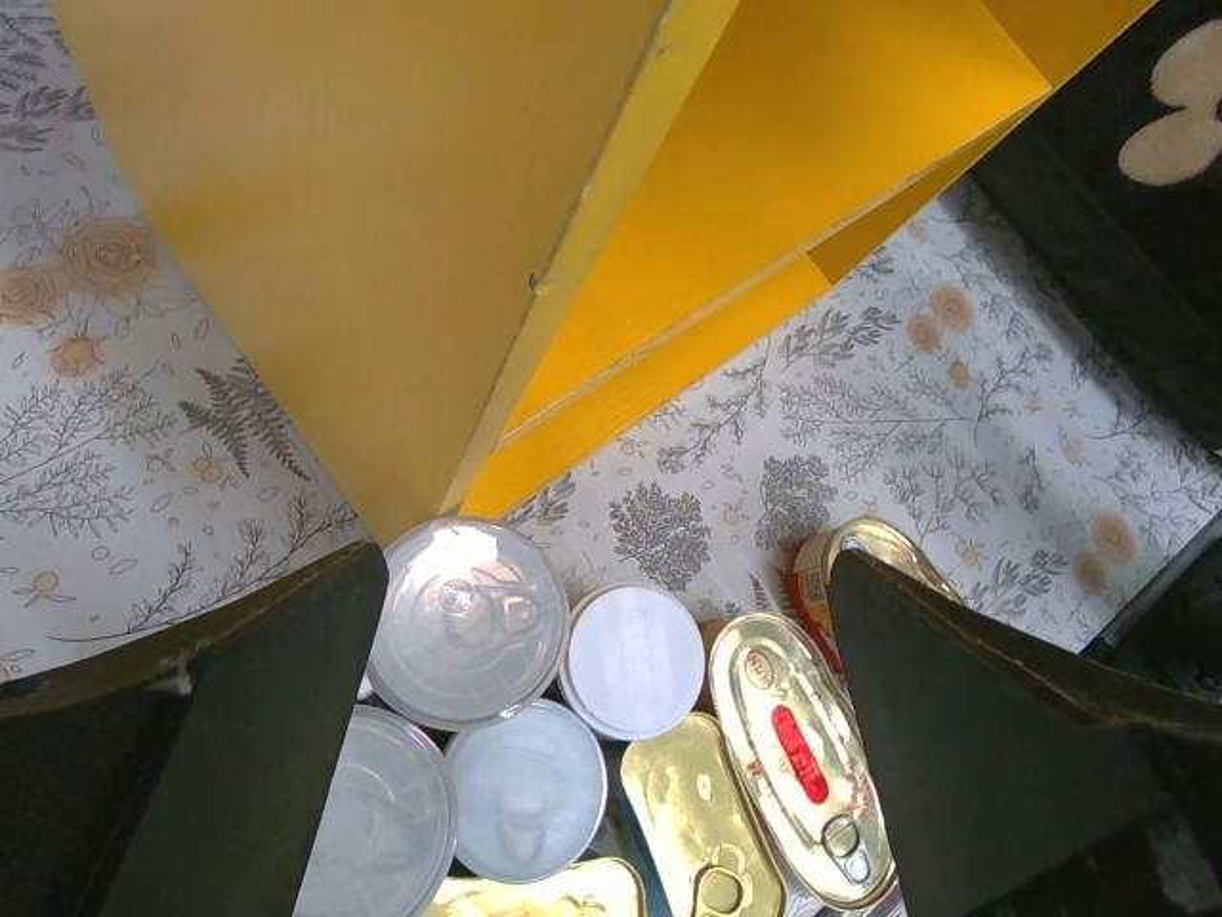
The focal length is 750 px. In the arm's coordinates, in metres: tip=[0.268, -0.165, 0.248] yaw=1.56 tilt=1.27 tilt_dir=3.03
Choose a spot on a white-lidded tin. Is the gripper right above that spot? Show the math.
White-lidded tin: at (472, 629)
Going straight down, the gripper lands at: (502, 632)
Error right in the image ≈ -0.009 m
Error up in the image ≈ 0.001 m
Image right, in the arm's axes = (cos(yaw), sin(yaw)) = (cos(1.56), sin(1.56)) = (0.011, 1.000)
Image up, in the arm's axes = (-sin(yaw), cos(yaw)) = (-1.000, 0.011)
Move = error right * image right + error up * image up = -0.009 * (0.011, 1.000) + 0.001 * (-1.000, 0.011) = (-0.001, -0.009) m
Goal = tip + move = (0.268, -0.165) + (-0.001, -0.009) = (0.267, -0.174) m
Length of the move = sqrt((-0.001)^2 + (-0.009)^2) = 0.009 m
Lined up (within 0.02 m)? 0.009 < 0.02, so yes
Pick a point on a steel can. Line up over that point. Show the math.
Steel can: at (596, 887)
Going straight down, the gripper lands at: (502, 632)
Error right in the image ≈ 0.063 m
Error up in the image ≈ -0.087 m
Image right, in the arm's axes = (cos(yaw), sin(yaw)) = (cos(1.56), sin(1.56)) = (0.011, 1.000)
Image up, in the arm's axes = (-sin(yaw), cos(yaw)) = (-1.000, 0.011)
Move = error right * image right + error up * image up = 0.063 * (0.011, 1.000) + (-0.087) * (-1.000, 0.011) = (0.088, 0.062) m
Goal = tip + move = (0.268, -0.165) + (0.088, 0.062) = (0.356, -0.103) m
Length of the move = sqrt(0.088^2 + 0.062^2) = 0.108 m
Lined up already (within 0.02 m)? 0.108 >= 0.02, so no
